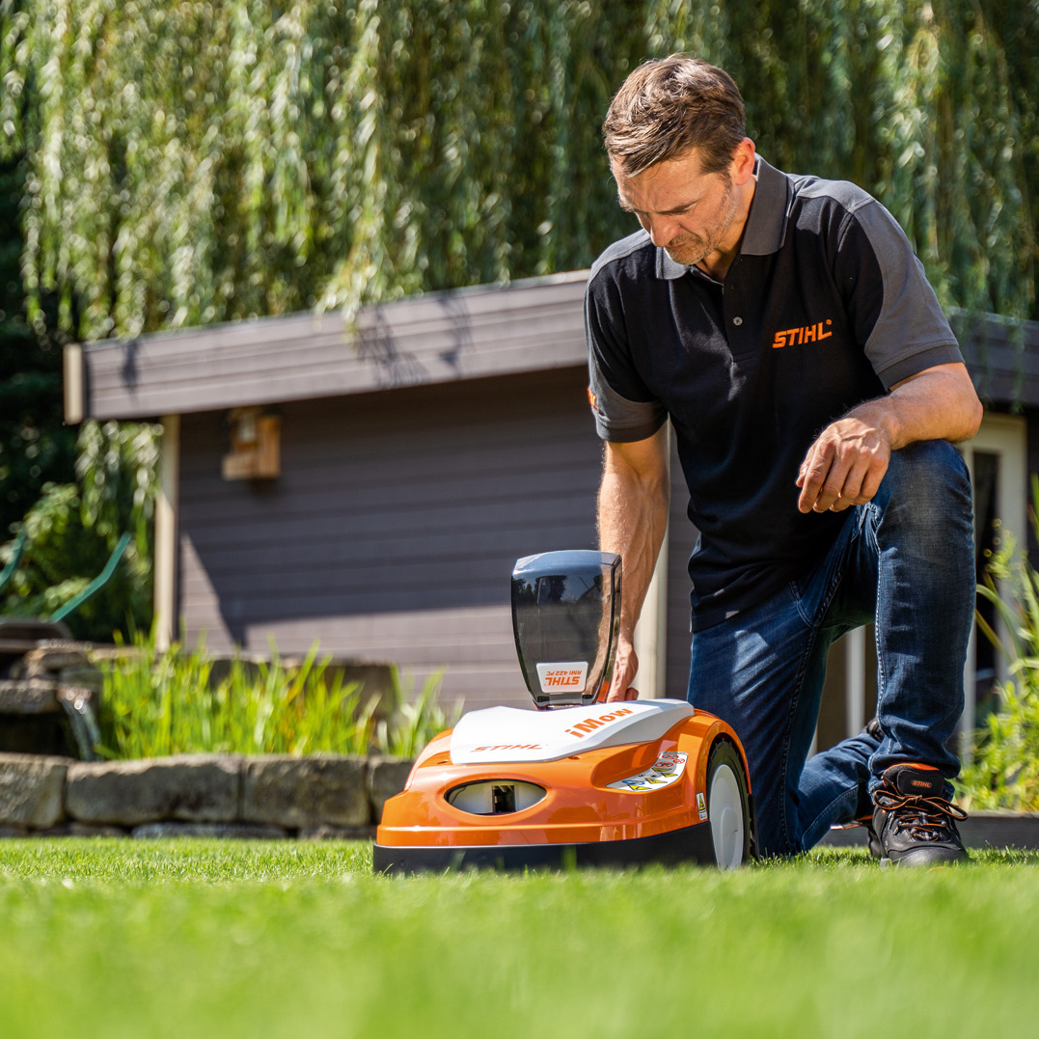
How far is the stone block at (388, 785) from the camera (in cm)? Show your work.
Endpoints: (379, 756), (379, 823)
Actual size ≈ 22.7 cm
Size in pixels = 823 - 756 = 67 px
Focal length ≈ 1840 px
Depth = focal length · actual size / size in pixels = 1840 · 22.7 / 67 = 623.4 cm
